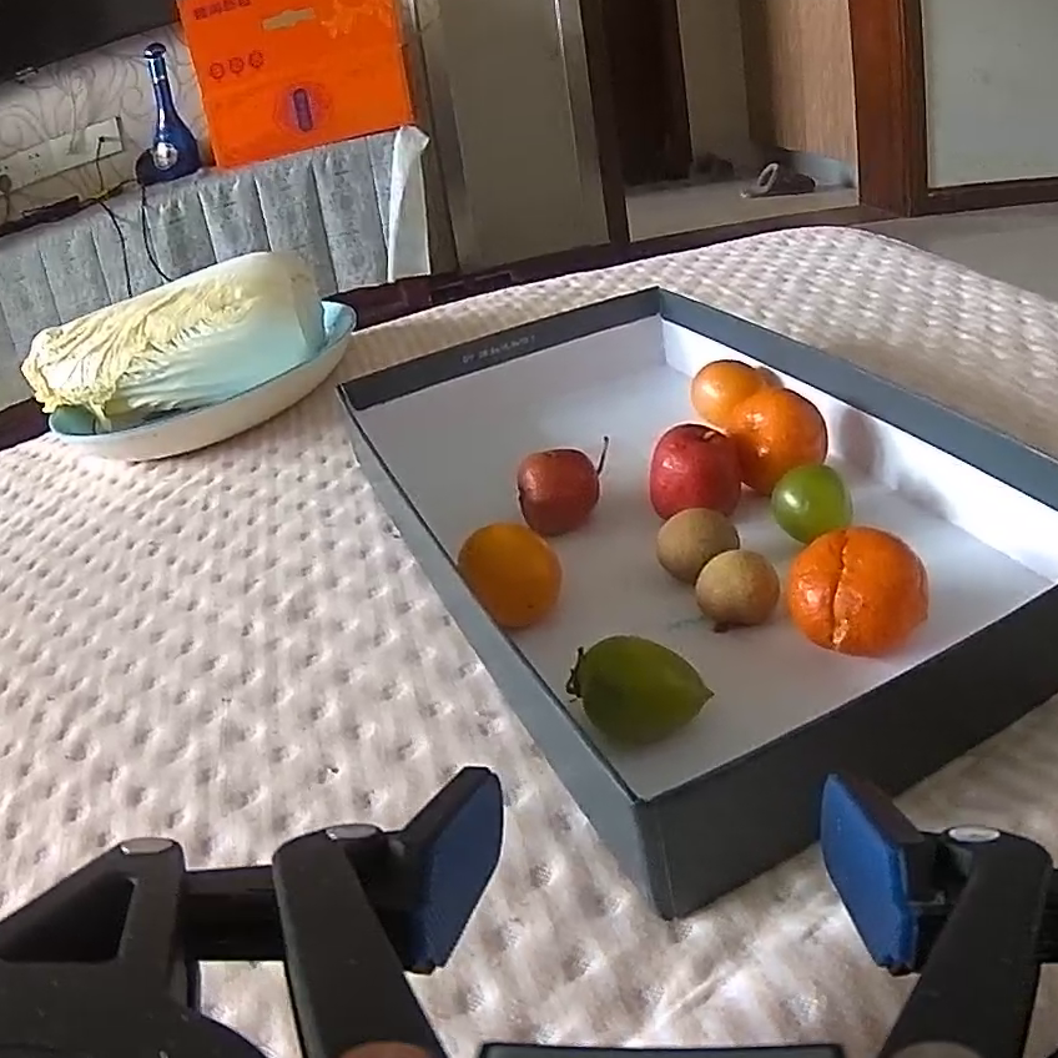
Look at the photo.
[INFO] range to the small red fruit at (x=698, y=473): 0.326m
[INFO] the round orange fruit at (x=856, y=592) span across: 0.041m
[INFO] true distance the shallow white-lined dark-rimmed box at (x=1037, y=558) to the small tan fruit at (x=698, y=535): 0.114m
